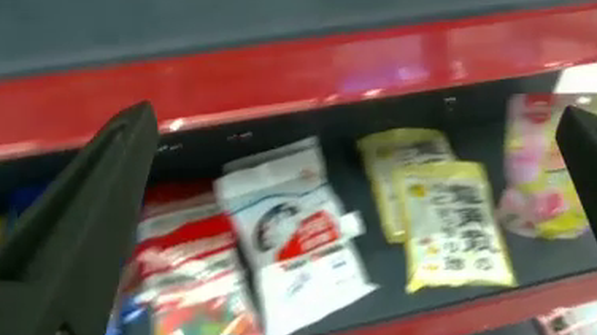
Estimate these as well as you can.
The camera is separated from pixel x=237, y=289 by 62.0 centimeters.
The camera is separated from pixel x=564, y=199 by 63.7 centimeters.
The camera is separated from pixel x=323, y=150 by 79.5 centimeters.
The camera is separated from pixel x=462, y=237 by 66.1 centimeters.
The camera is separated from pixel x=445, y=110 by 79.9 centimeters.
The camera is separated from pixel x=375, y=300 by 63.3 centimeters.
